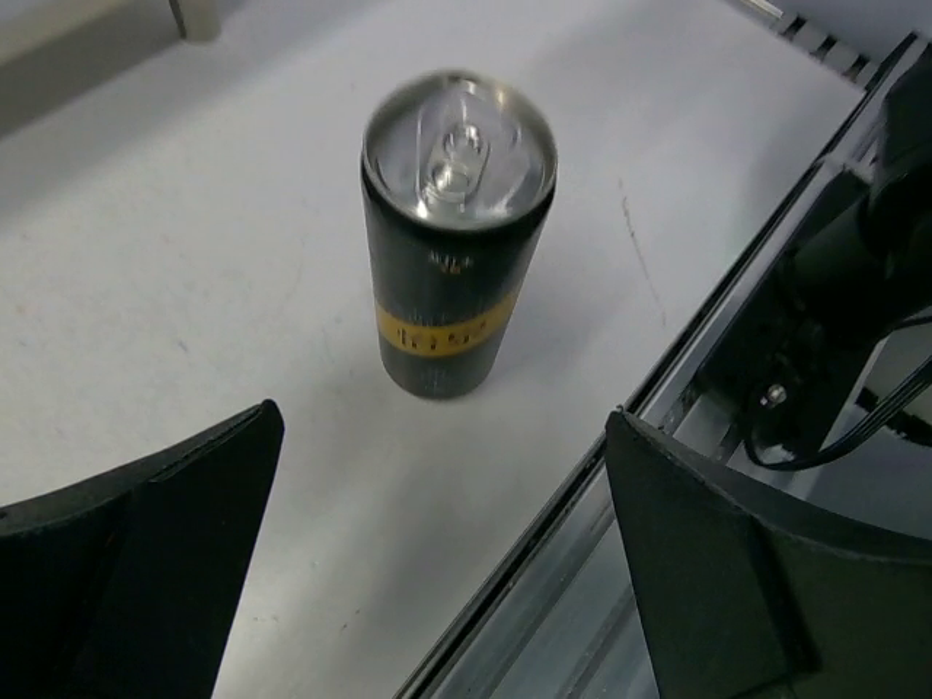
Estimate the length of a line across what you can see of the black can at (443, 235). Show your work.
True span ≈ 4.9 cm
Opposite edges: (369, 235), (538, 235)
Span in pixels = 538 − 369 = 169 px
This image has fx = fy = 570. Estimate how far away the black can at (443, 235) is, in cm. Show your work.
Distance = focal length × true span / span in pixels = 570 × 4.9 / 169 = 16.5 cm
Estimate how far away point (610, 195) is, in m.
0.347
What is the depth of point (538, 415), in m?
0.284
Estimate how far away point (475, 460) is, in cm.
27.1
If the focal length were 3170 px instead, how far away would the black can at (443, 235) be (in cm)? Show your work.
Distance = focal length × true span / span in pixels = 3170 × 4.9 / 169 = 91.9 cm
